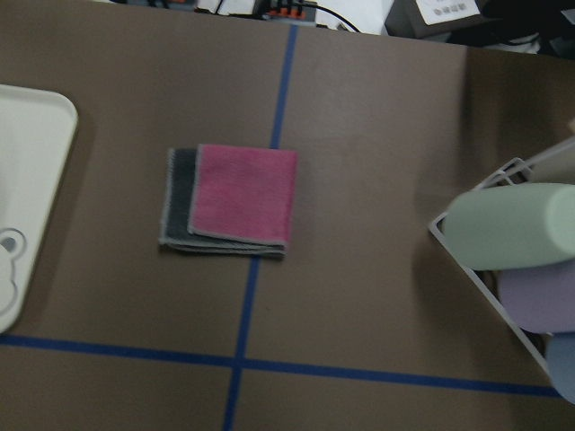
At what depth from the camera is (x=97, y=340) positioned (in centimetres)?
41.1

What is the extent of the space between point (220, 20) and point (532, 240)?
417 millimetres

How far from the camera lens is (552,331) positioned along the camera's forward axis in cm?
36.4

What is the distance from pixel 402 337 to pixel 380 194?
0.154m

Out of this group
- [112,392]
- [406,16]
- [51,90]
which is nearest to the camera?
[112,392]

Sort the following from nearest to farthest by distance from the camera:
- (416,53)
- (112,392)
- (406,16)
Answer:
(112,392)
(416,53)
(406,16)

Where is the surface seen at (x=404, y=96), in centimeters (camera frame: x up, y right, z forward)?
(14.0, 13.9, 49.4)

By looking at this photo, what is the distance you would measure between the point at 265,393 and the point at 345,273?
145 mm

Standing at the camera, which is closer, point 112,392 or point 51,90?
point 112,392

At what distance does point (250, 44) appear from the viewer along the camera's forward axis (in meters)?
0.500

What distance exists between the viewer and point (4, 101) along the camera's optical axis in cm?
46.4

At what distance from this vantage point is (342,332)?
0.426 metres

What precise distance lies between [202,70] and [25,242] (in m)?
0.269

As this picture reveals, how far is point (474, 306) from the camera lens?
440mm

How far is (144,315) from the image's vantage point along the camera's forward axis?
1.374ft

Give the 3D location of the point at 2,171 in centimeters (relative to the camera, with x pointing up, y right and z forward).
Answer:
(4.5, -30.7, 44.4)

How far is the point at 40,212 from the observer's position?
17.15 inches

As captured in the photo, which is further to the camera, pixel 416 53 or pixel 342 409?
pixel 416 53

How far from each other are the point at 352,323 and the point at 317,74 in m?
0.289

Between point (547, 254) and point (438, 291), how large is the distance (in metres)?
0.134

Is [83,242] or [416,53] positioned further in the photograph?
[416,53]

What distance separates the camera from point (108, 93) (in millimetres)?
473

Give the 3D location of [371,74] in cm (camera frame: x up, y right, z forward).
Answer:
(16.7, 10.1, 49.9)
